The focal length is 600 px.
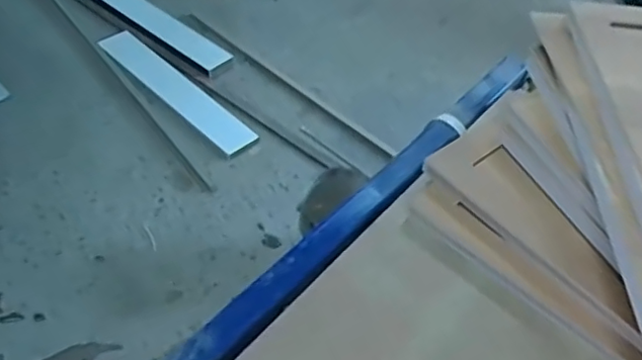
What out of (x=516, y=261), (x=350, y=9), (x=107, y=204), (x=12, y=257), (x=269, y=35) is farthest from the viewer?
(x=350, y=9)

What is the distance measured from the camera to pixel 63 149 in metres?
1.587

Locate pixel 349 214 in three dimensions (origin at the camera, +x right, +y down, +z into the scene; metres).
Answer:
(0.036, 0.043, 0.746)

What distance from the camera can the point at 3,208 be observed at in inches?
56.06

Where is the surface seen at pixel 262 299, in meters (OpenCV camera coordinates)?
(-0.064, 0.132, 0.664)

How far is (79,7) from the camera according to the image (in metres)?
1.969

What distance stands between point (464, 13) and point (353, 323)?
189.6 centimetres

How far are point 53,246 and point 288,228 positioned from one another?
1.758 ft

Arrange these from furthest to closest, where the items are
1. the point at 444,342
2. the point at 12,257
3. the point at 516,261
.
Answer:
the point at 12,257
the point at 516,261
the point at 444,342

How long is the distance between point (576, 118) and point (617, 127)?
58 millimetres

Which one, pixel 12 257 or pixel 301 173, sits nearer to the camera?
pixel 12 257

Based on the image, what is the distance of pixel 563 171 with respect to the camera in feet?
2.208

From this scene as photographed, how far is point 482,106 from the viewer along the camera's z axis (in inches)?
36.57

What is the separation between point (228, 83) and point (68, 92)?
45.4 cm

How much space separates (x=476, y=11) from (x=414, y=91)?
2.100 ft

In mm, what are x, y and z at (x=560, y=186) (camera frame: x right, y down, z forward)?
(269, 7, 678)

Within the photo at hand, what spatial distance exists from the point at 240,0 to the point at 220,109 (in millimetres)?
599

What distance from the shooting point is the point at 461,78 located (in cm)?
190.0

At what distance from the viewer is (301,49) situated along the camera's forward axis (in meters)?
1.995

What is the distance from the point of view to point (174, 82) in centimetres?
176.9

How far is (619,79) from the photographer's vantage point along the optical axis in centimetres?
65.7

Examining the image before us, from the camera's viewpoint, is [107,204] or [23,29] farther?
[23,29]

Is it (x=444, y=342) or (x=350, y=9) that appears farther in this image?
(x=350, y=9)
